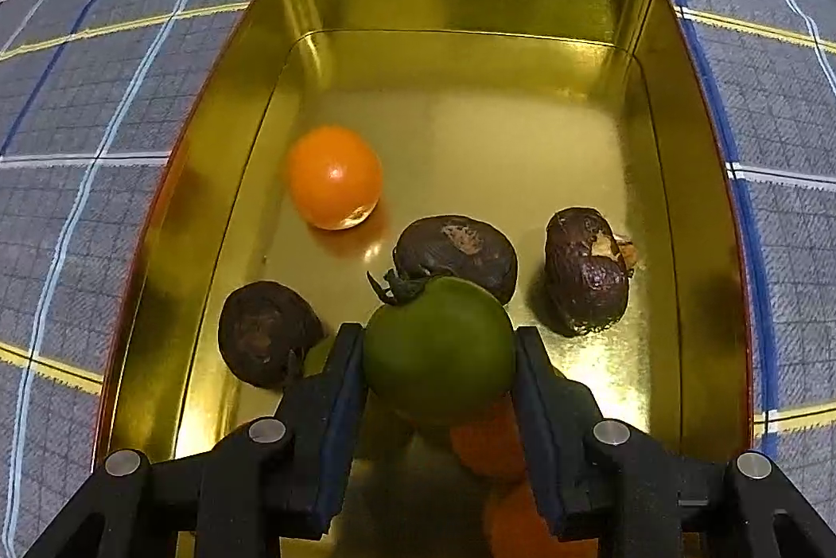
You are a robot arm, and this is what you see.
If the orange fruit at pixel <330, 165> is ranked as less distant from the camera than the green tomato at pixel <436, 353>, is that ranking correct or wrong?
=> wrong
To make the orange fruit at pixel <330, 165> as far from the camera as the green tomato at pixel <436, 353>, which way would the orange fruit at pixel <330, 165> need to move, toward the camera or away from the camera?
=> toward the camera
